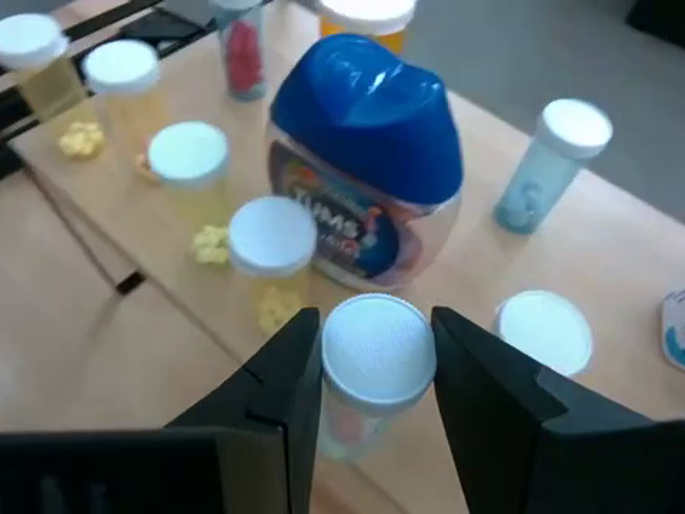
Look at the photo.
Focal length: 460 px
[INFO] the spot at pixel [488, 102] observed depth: 177cm
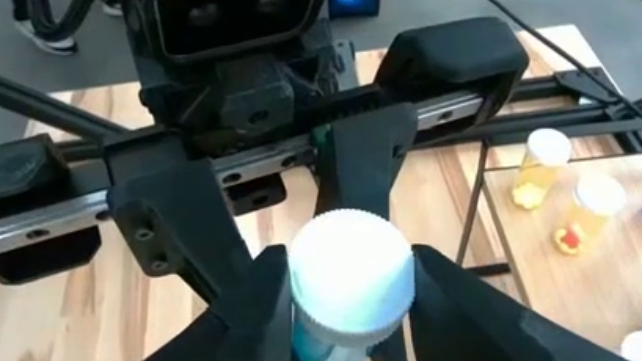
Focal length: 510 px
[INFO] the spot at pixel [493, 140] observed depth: 59cm
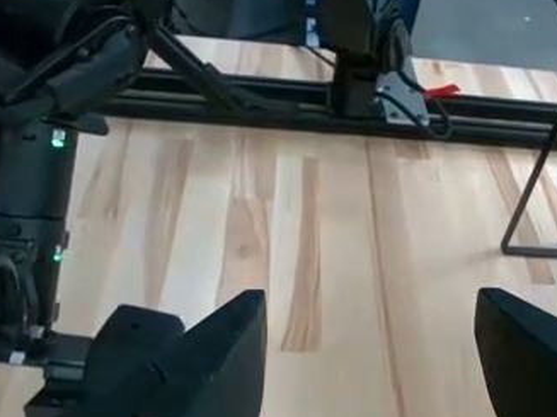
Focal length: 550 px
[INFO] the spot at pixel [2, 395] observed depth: 39cm
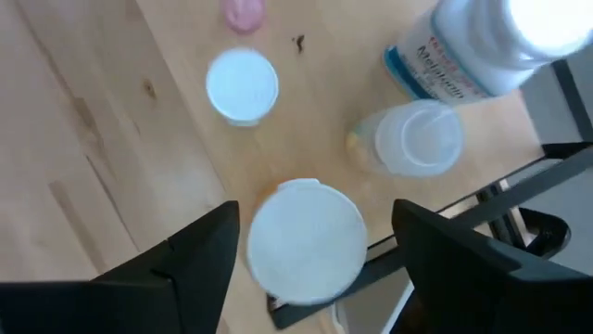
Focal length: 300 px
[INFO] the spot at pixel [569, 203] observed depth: 130cm
